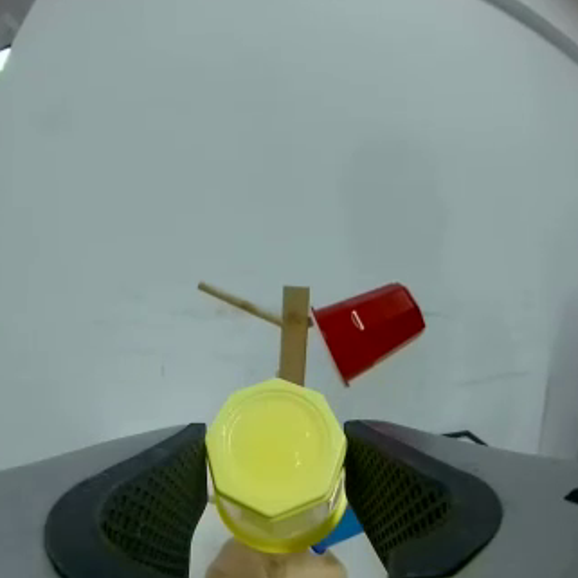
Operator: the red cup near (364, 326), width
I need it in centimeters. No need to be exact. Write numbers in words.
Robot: five centimetres
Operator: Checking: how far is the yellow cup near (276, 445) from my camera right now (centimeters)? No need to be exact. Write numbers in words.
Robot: eight centimetres
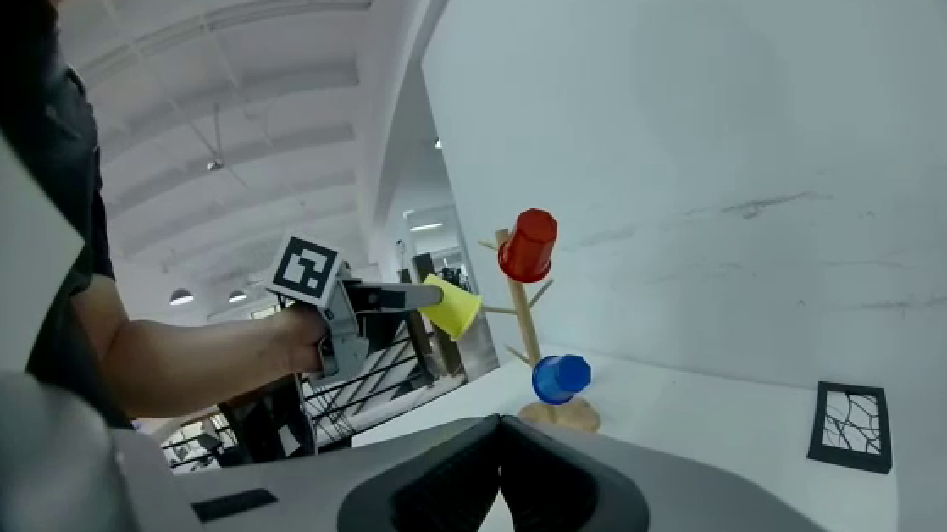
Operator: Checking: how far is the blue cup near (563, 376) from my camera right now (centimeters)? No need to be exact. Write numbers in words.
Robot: thirty-two centimetres
